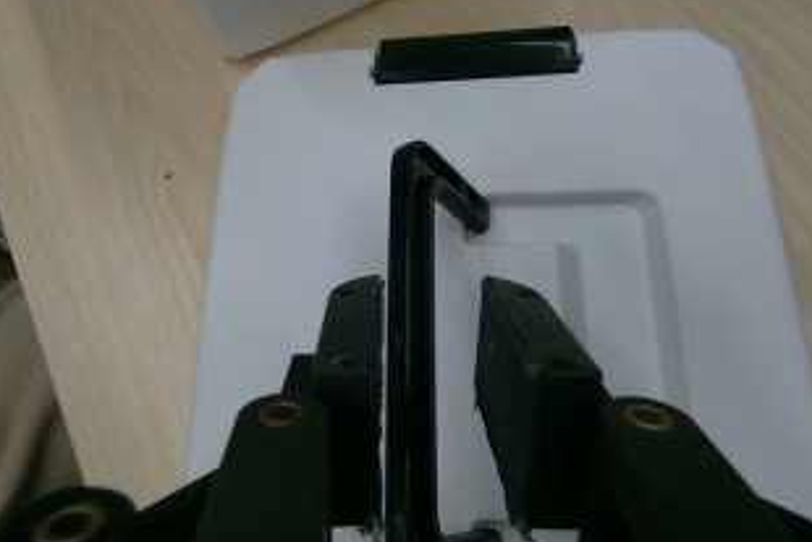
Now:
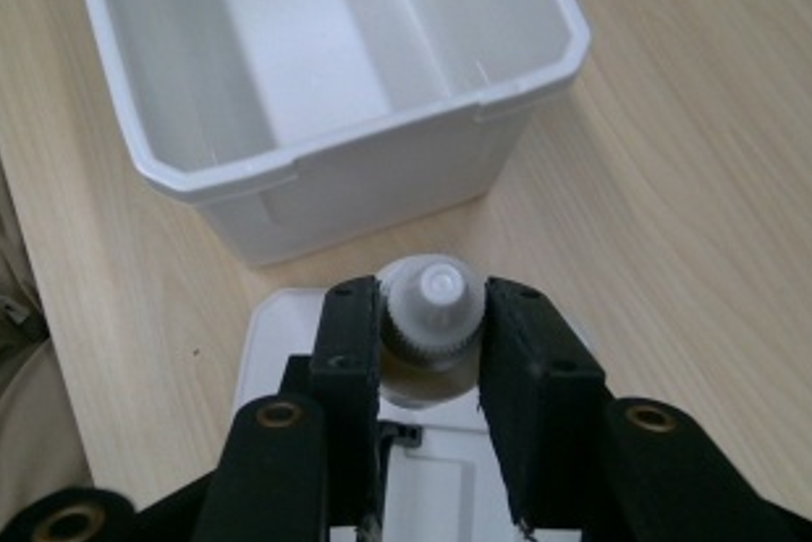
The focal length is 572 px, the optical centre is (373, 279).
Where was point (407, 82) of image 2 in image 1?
out of view
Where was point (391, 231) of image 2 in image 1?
out of view
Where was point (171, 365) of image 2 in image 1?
[137, 195]
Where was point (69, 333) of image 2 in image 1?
[9, 175]
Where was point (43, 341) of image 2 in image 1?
hidden
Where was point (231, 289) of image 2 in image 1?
[210, 95]
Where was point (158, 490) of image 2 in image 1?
[126, 352]
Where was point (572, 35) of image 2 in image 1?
out of view
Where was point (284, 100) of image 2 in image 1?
out of view
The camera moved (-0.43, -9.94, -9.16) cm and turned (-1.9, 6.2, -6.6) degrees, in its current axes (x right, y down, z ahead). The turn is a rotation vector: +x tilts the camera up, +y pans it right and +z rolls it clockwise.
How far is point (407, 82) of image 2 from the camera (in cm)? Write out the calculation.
Same point in image 1: out of view, so can't triangulate
Depth by eye ≈ 35.6 cm
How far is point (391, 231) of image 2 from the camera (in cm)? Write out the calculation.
Same point in image 1: out of view, so can't triangulate
Depth by eye ≈ 33.2 cm
